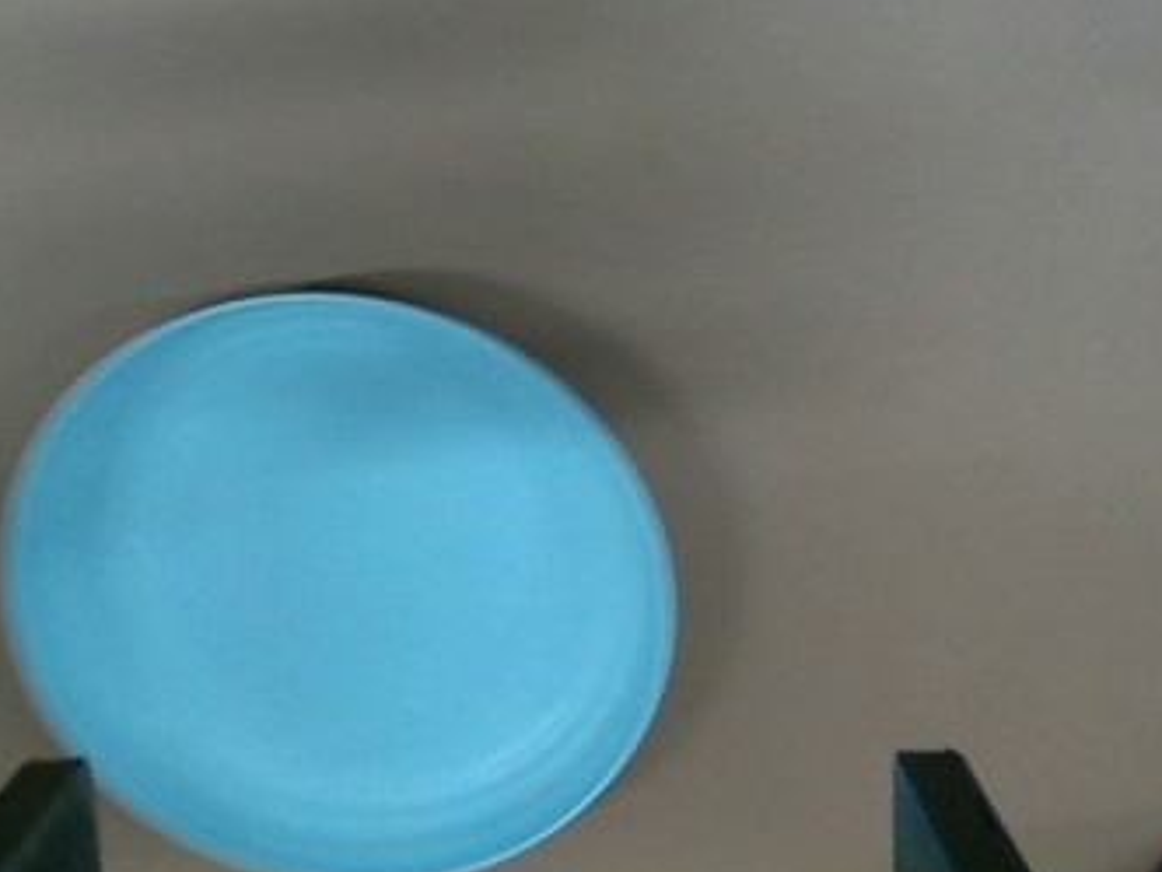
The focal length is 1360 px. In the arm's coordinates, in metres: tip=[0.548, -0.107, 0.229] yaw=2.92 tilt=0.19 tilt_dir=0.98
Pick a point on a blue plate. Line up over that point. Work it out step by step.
Blue plate: at (344, 579)
Going straight down, the gripper lands at: (599, 245)
Gap right in the image ≈ -0.080 m
Gap up in the image ≈ -0.107 m
Image right, in the arm's axes = (cos(yaw), sin(yaw)) = (cos(2.92), sin(2.92)) = (-0.976, 0.220)
Image up, in the arm's axes = (-sin(yaw), cos(yaw)) = (-0.220, -0.976)
Move = gap right × image right + gap up × image up = -0.080 × (-0.976, 0.220) + (-0.107) × (-0.220, -0.976) = (0.102, 0.087) m
Target = tip + move = (0.548, -0.107) + (0.102, 0.087) = (0.650, -0.020) m
Distance to move = √(0.102² + 0.087²) = 0.134 m
Already lined up (within 0.02 m)? 0.134 ≥ 0.02, so no
